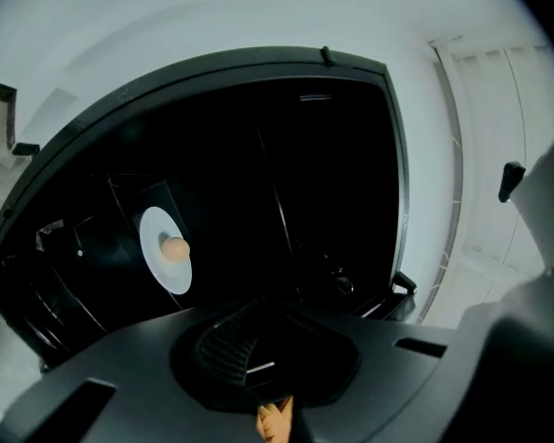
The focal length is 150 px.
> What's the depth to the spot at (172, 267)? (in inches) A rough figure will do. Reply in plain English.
Along the camera's viewing axis, the spot at (172, 267) is 9 inches out.
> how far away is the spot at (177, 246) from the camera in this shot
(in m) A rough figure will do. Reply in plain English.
From where the picture was taken, the spot at (177, 246) is about 0.22 meters away.
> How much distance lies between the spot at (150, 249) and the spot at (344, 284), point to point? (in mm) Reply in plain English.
Straight-line distance, the spot at (150, 249) to the spot at (344, 284): 334 millimeters.
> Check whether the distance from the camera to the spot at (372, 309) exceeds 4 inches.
yes
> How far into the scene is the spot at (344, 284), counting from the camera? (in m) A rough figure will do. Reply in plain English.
The spot at (344, 284) has a depth from the camera of 0.27 meters.
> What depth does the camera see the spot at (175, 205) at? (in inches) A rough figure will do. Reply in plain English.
From the lens, the spot at (175, 205) is about 14 inches away.
